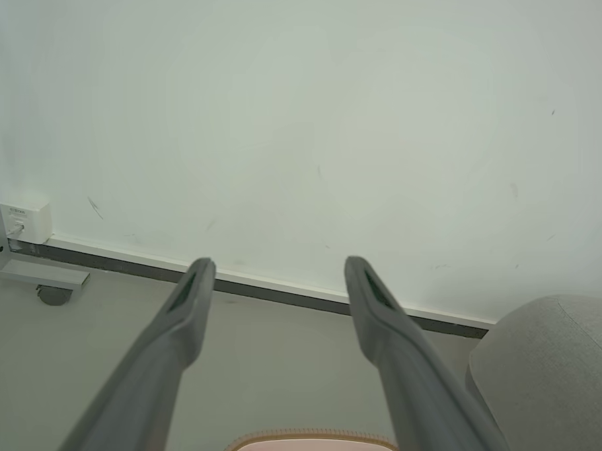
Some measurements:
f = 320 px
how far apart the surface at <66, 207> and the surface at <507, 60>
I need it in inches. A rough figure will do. about 37in
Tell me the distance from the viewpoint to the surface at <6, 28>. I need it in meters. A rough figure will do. about 0.52m
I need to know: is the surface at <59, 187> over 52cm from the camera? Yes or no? yes
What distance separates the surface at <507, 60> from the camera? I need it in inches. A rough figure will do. about 24in
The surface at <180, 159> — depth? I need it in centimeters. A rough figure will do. about 65cm
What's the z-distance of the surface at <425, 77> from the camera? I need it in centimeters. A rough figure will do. about 61cm
